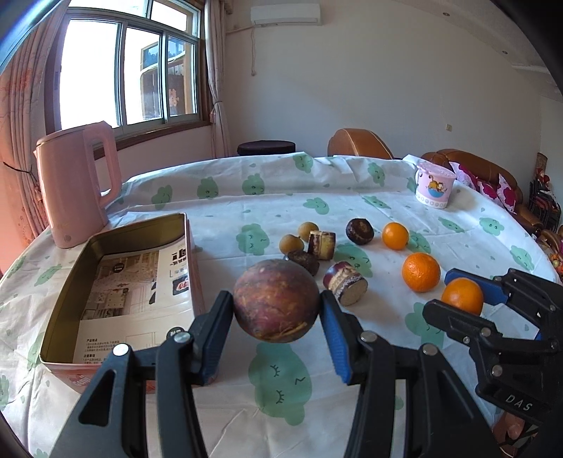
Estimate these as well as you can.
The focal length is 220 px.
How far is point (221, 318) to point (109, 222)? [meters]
About 0.398 m.
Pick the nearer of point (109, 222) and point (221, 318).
Point (221, 318).
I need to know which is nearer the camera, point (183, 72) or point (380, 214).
Point (380, 214).
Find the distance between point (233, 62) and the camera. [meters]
About 1.850 m.
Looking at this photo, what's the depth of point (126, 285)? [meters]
About 0.203 m.
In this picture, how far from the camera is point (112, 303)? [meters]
About 0.177 m.
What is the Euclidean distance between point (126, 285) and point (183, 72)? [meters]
About 2.318 m.
